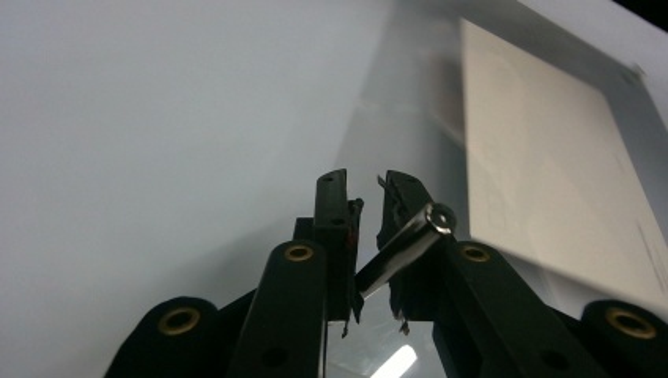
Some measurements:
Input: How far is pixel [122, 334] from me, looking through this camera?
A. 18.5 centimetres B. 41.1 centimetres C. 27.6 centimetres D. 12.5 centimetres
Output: D
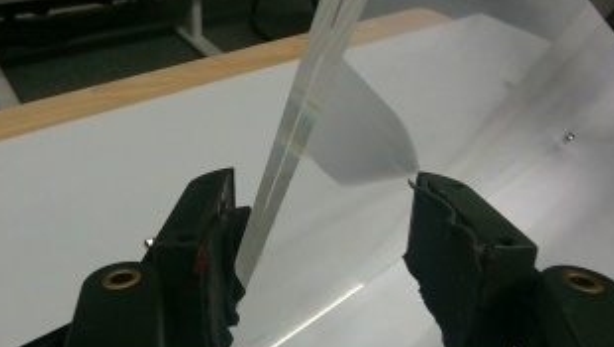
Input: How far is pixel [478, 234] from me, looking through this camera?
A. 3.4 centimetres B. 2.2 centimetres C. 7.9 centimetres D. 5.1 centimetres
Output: C
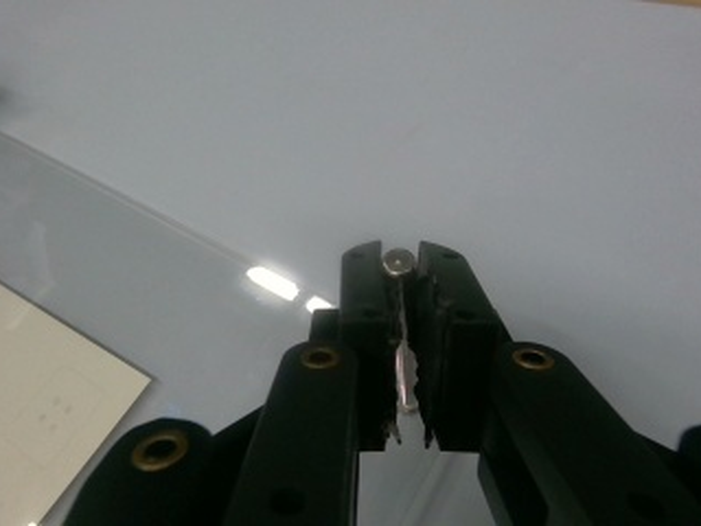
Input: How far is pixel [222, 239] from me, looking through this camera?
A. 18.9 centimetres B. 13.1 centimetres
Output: A
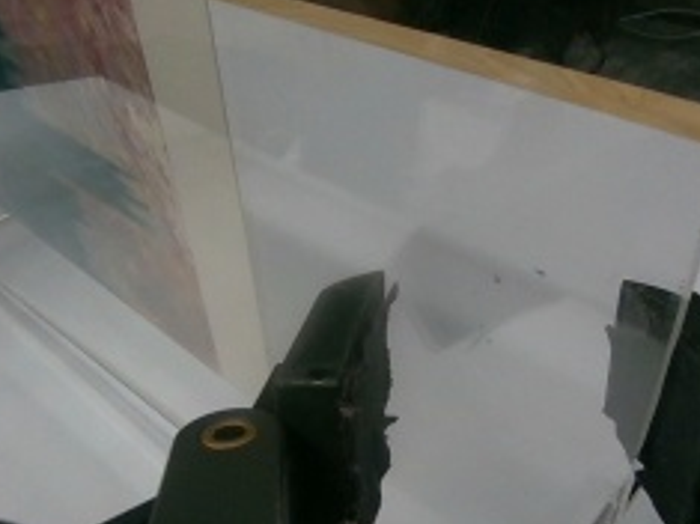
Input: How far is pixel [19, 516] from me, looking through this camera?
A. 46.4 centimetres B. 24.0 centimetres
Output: B
